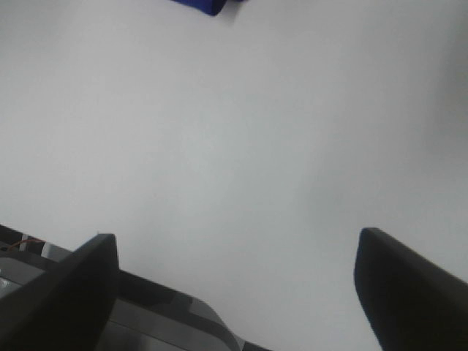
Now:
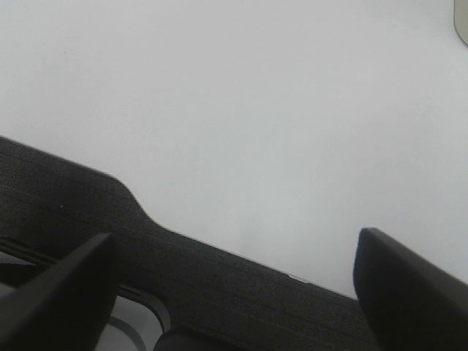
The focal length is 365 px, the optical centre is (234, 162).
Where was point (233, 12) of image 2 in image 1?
[301, 161]
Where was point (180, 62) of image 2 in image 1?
[256, 213]
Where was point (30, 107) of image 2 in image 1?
[143, 256]
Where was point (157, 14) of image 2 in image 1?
[232, 168]
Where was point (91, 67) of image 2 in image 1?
[183, 221]
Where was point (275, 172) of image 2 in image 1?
[341, 309]
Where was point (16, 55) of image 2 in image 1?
[126, 212]
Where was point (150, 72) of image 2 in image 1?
[231, 223]
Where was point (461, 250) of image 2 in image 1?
out of view
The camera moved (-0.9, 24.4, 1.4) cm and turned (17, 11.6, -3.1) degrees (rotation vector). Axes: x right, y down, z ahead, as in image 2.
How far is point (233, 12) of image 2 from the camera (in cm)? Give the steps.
In image 1: (301, 161)
Lens distortion: small
Corrected for the turn = (301, 161) rotated by (-17, -11.6, 3.1) degrees = (224, 274)
Parallax in y = 274 − 12 = 262 px
Pixels from centre = 274 − 162 = 112 px
Depth = (focal length × move down − pixels from centre × move ahead) ÷ parallax = (365 × 24.4 − 112 × 1.4) ÷ 262 = (8906 − 156.8) ÷ 262 = 8749.2 ÷ 262 = 33.4 cm
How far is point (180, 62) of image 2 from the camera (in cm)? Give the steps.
In image 1: (256, 213)
Lens distortion: small
Corrected for the turn = (256, 213) rotated by (-17, -11.6, 3.1) degrees = (173, 332)
Parallax in y = 332 − 62 = 270 px
Pixels from centre = 332 − 162 = 170 px
Depth = (focal length × move down − pixels from centre × move ahead) ÷ parallax = (365 × 24.4 − 170 × 1.4) ÷ 270 = (8906 − 238) ÷ 270 = 8668 ÷ 270 = 32.1 cm
